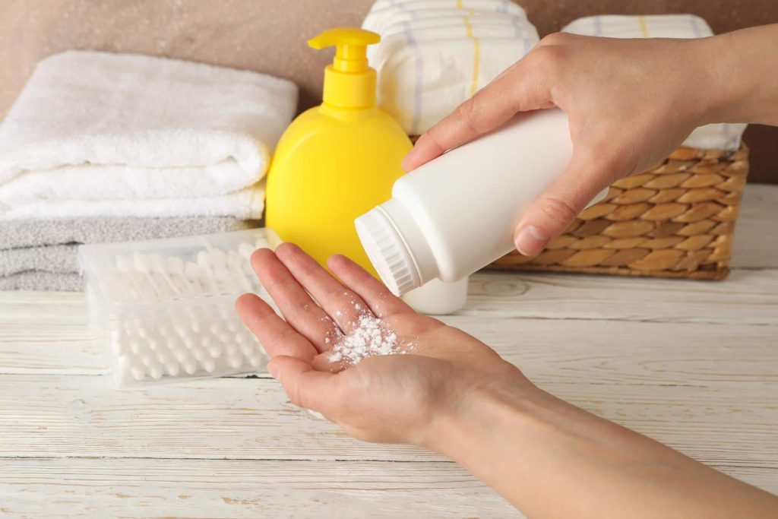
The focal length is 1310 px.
Work out whether the perforated bottle cap at column 387, row 251 or the wicker basket at column 655, row 222 is the more distant one.
A) the perforated bottle cap
B) the wicker basket
B) the wicker basket
Which is closer: the plastic box of cotton swabs at column 173, row 305, the white powder bottle at column 464, row 204?
A) the plastic box of cotton swabs
B) the white powder bottle
B) the white powder bottle
The yellow pump bottle at column 335, row 156 — depth?
A) 88.4 centimetres
B) 52.2 centimetres
A) 88.4 centimetres
Taking depth into account, what's the distance between the wicker basket at column 655, row 222 and the perforated bottle cap at column 387, row 251?
A) 63.8 centimetres
B) 29.1 centimetres
B) 29.1 centimetres
What distance separates the spot at column 200, row 396 from the camera?
A) 81.6 centimetres
B) 338.2 centimetres
C) 166.1 centimetres
D) 40.1 centimetres
A) 81.6 centimetres
How much distance separates the camera from the spot at column 694, row 99?
A) 75.2 centimetres
B) 114.4 centimetres
A) 75.2 centimetres
How far is the spot at column 230, row 406 from where the picture was taken?
A) 168.7 centimetres
B) 18.6 centimetres
C) 80.9 centimetres
D) 38.8 centimetres
C) 80.9 centimetres
